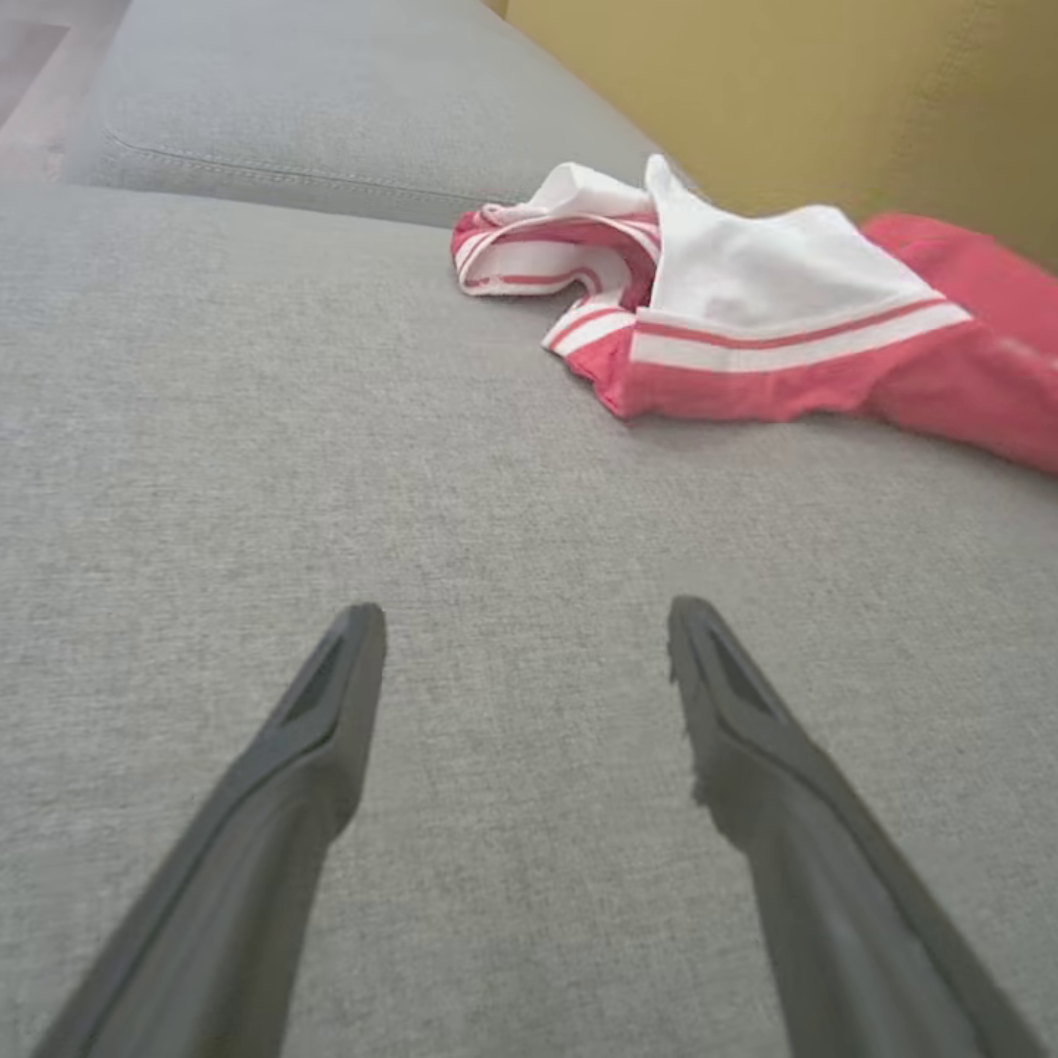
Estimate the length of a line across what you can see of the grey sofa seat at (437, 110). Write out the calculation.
Physical size: about 49.4 cm
Endpoints: (101, 71), (640, 134)
Apparent size = sqrt((640 - 101)^2 + (134 - 71)^2) = 543 px
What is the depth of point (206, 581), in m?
0.169
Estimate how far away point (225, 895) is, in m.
0.062
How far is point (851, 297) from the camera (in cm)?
27.0
